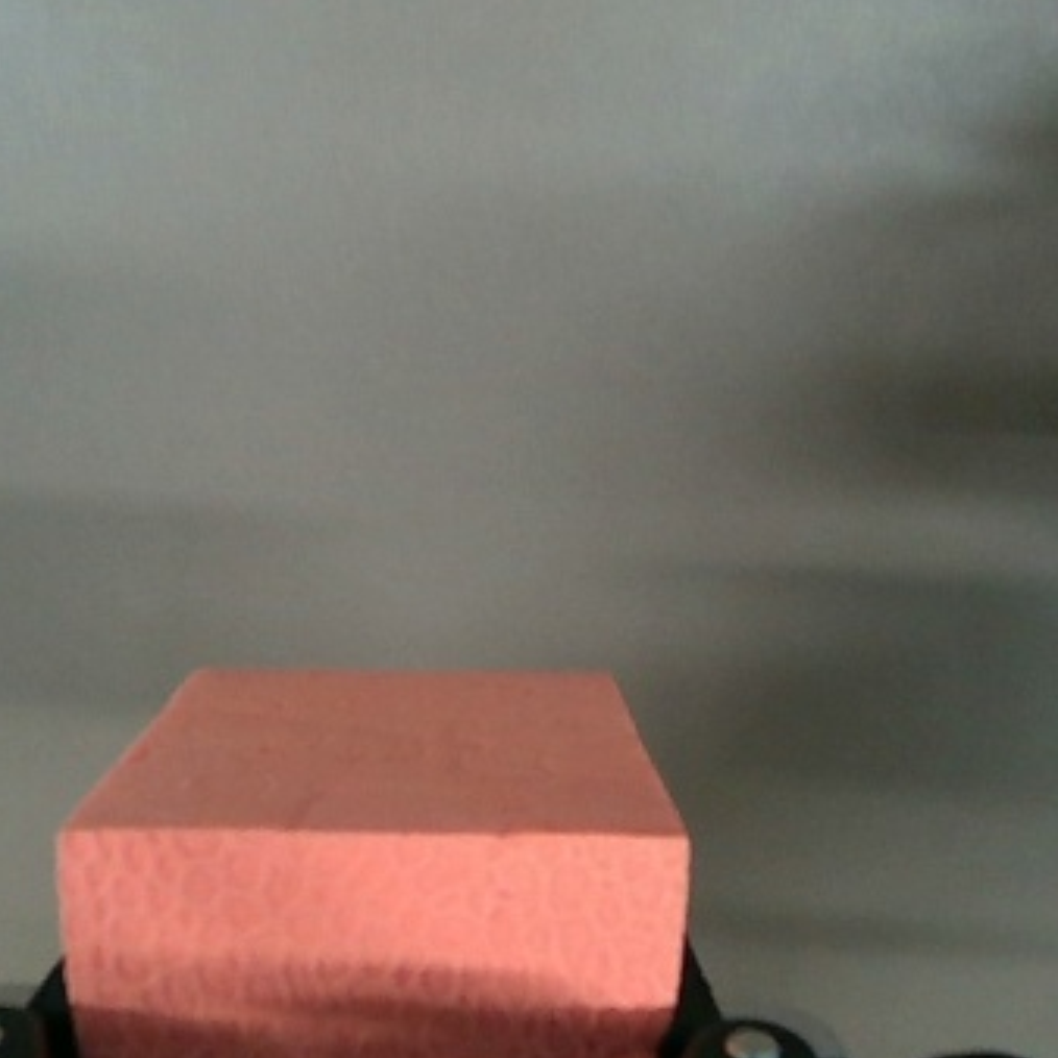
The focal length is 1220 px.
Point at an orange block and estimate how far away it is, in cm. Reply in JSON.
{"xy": [374, 903], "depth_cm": 11.4}
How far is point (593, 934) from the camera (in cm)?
11.6
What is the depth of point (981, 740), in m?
0.366
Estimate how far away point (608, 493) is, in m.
0.347
